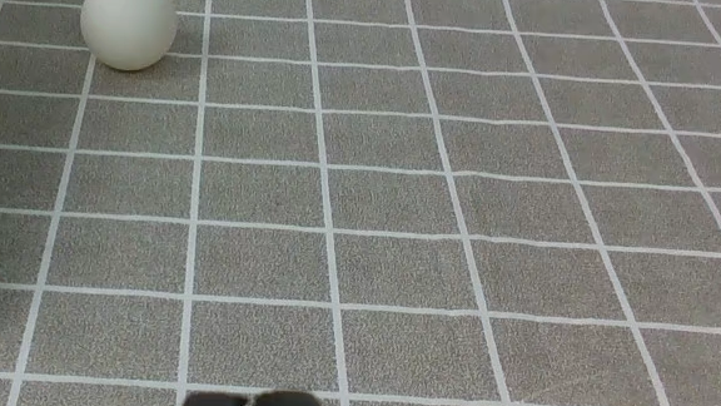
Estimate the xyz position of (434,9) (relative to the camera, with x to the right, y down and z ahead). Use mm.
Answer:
(36, -95, 564)

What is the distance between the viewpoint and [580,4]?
1.924 feet

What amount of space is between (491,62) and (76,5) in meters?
0.194

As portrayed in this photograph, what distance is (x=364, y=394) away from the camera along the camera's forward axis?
345 millimetres

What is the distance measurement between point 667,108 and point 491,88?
75 millimetres

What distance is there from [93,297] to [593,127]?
23.3cm

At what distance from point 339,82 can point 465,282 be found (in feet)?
0.443

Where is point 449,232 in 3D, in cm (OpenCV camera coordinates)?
(3.2, 1.1, 41.7)

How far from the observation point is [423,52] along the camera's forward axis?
1.724 feet

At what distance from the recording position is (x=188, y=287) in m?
0.372

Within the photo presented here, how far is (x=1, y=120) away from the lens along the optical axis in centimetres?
43.6

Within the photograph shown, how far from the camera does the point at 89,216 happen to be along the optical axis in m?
0.394

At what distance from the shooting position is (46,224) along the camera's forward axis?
1.269ft

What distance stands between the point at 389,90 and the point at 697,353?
17.4 cm

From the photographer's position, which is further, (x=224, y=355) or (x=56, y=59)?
(x=56, y=59)

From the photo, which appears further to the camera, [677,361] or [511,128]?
[511,128]

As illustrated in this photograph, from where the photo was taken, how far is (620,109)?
1.662 ft

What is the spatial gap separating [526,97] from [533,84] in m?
0.012

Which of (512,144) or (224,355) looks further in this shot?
(512,144)

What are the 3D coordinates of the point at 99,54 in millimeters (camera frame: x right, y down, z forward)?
(-109, -62, 466)

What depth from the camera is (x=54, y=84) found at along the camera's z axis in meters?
0.462
